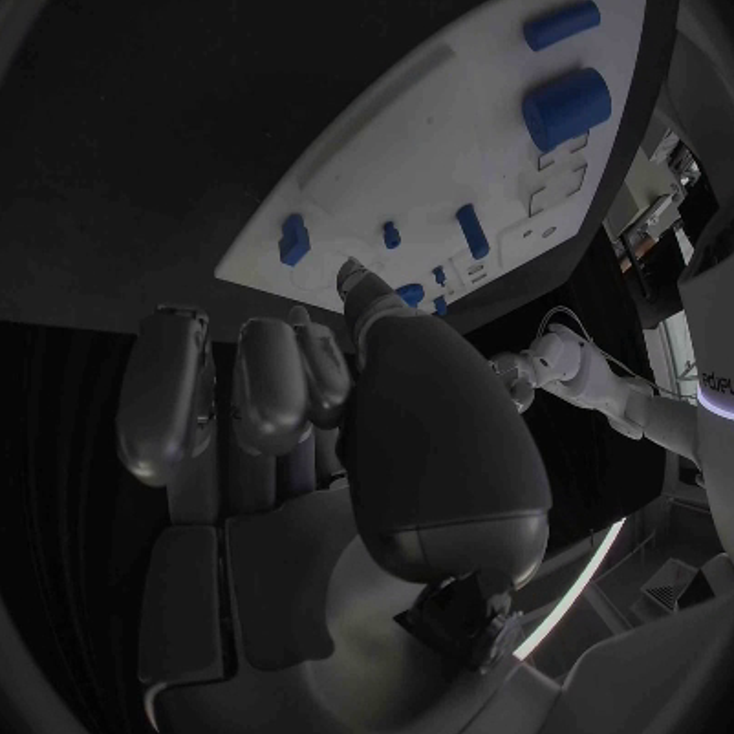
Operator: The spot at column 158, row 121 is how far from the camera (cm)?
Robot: 7.1 centimeters
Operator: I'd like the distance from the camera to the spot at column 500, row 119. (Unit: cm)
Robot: 12.3 centimeters
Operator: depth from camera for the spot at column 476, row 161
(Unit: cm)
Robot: 14.4 centimeters
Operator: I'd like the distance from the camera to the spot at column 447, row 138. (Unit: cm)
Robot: 12.1 centimeters
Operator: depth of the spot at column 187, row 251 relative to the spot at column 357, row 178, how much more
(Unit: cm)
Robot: 2.2 centimeters
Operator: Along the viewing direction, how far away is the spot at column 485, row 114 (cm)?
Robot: 11.9 centimeters
